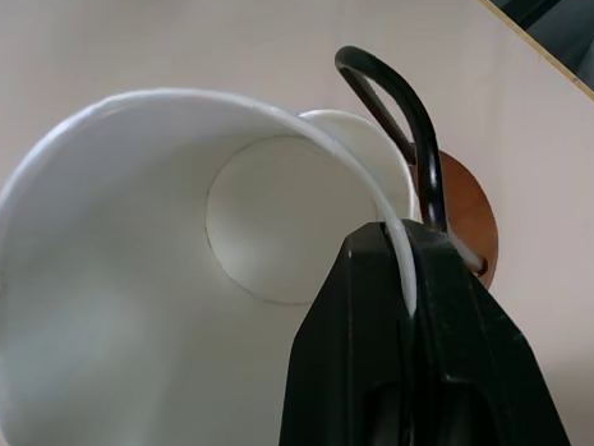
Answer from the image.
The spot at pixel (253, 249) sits 159 mm from the camera.
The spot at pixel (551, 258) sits 222 mm from the camera.
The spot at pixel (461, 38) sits 257 mm from the camera.
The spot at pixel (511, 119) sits 239 mm from the camera.
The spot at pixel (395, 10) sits 275 mm from the camera.
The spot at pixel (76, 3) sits 374 mm from the camera.
